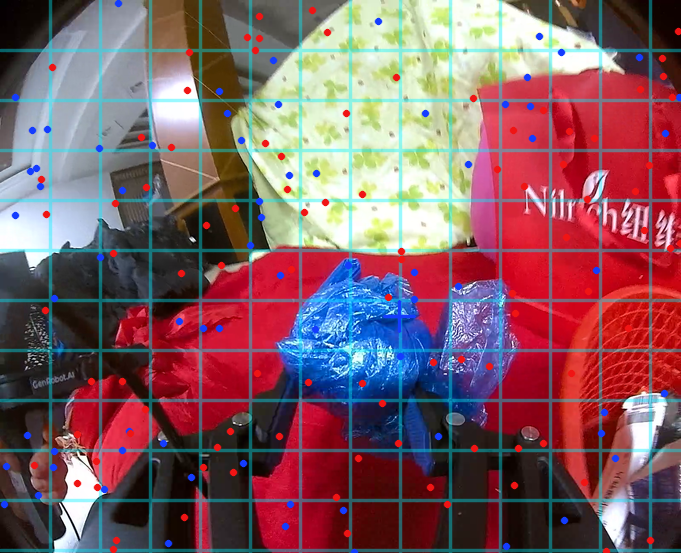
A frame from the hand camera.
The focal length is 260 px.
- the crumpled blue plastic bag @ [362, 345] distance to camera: 10cm.
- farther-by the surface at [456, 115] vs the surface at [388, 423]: 45cm.
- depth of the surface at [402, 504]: 17cm.
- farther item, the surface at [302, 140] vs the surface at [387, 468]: The surface at [302, 140].
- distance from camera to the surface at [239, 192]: 103cm.
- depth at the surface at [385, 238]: 83cm.
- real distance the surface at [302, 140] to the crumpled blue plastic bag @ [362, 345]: 107cm.
